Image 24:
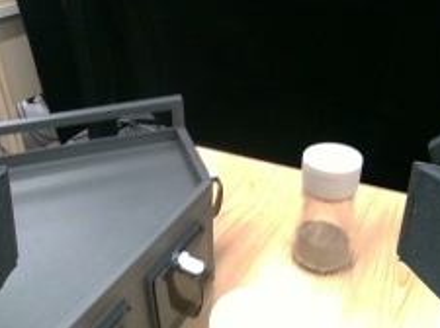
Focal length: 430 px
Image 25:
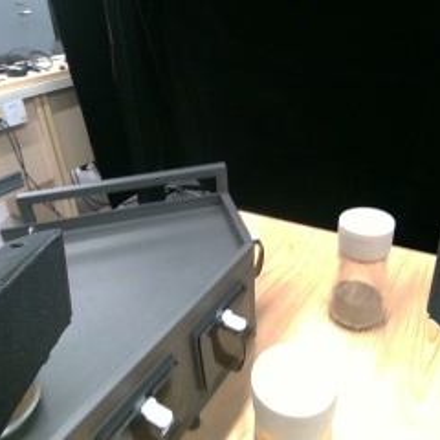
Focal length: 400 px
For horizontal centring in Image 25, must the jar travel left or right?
Left
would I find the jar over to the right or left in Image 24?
Right
